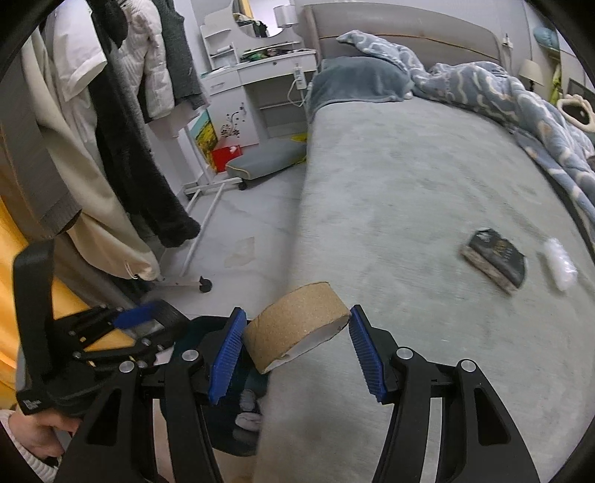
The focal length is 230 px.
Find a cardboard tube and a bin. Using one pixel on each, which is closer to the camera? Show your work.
Cardboard tube: at (298, 316), depth ≈ 9.3 cm
Bin: at (201, 327), depth ≈ 37.8 cm
Comparison: 9.3 < 37.8
Closer: cardboard tube
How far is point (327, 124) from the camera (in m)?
0.52
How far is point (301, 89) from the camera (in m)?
1.14
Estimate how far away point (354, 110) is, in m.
0.56
